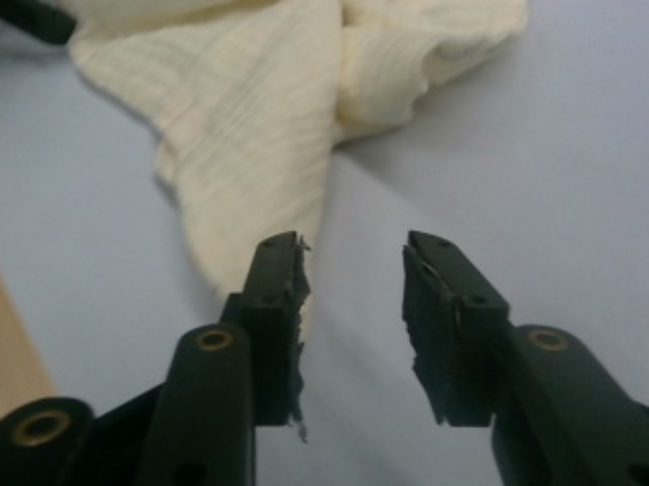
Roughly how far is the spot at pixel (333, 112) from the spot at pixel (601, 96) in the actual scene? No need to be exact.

approx 12 centimetres

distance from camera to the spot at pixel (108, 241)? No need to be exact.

19 centimetres from the camera.

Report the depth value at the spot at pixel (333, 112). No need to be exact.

Looks like 19 centimetres.

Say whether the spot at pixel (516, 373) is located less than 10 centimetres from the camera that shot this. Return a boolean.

True

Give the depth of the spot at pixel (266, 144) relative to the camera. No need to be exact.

19 centimetres, roughly.

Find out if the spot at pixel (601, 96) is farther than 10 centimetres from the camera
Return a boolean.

True

